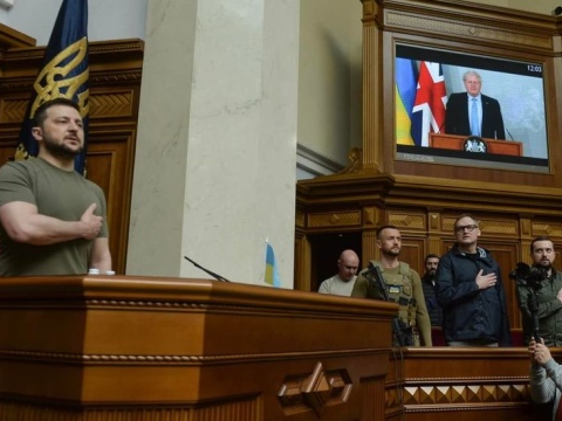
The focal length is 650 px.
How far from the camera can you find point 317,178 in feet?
23.1

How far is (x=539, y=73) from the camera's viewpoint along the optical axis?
26.0 feet

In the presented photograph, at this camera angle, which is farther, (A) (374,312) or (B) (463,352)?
(B) (463,352)

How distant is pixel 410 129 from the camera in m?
7.38

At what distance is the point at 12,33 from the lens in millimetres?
4081

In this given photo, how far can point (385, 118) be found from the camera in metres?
7.27

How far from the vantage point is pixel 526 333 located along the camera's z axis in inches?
145

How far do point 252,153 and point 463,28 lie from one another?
5531 millimetres

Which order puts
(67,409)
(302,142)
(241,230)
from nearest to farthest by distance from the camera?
(67,409) → (241,230) → (302,142)

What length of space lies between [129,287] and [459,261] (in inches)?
118

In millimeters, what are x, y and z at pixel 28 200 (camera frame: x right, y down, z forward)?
(-704, -28, 1812)

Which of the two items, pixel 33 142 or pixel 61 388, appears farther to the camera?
pixel 33 142

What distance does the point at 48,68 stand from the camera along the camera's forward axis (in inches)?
137

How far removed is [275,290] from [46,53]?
270 centimetres

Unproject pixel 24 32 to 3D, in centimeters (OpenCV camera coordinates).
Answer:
(-171, -119, 433)

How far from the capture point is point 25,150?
347 centimetres

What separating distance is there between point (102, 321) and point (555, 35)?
26.8 ft

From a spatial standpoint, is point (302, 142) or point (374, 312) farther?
point (302, 142)

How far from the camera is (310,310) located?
61.1 inches

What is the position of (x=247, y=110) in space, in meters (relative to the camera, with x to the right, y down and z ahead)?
(-0.16, -0.49, 3.20)

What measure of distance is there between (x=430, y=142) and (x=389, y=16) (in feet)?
5.07

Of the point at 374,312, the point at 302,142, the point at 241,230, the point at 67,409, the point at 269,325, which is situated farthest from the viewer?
the point at 302,142

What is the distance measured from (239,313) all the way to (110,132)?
280cm
